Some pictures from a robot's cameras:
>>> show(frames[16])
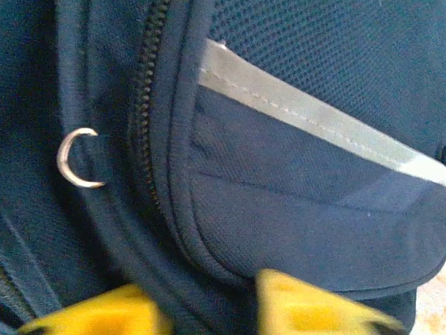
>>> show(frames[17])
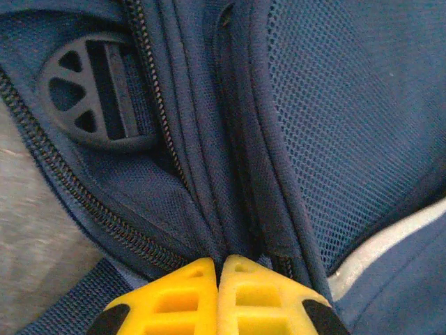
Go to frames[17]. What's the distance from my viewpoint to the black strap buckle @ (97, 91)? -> 93 millimeters
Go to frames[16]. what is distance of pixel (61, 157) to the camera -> 69 millimeters
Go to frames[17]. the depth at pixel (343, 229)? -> 107 millimeters
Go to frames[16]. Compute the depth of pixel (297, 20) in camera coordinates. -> 93 millimeters
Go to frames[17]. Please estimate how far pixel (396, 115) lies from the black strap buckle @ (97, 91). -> 128 millimeters
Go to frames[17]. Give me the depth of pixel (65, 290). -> 100 millimeters
